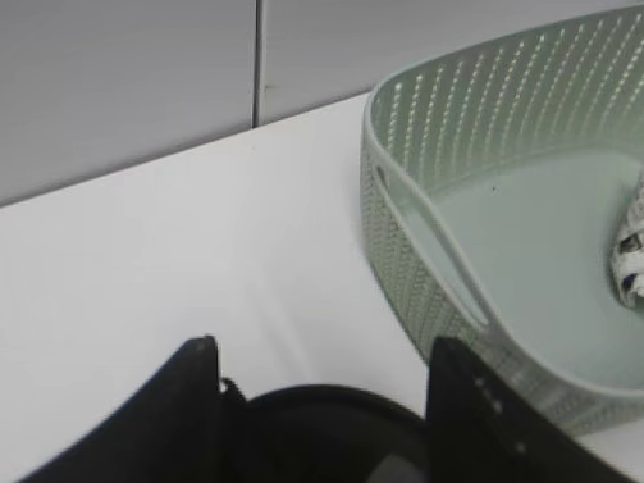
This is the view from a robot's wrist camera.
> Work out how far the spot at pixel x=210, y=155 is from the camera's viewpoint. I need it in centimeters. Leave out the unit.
32.3
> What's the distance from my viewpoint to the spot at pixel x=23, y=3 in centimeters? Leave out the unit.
22.6
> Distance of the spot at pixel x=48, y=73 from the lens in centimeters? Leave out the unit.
25.0
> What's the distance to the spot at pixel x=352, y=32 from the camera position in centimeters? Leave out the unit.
32.5
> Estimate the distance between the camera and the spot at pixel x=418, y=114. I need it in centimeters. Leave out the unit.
28.7
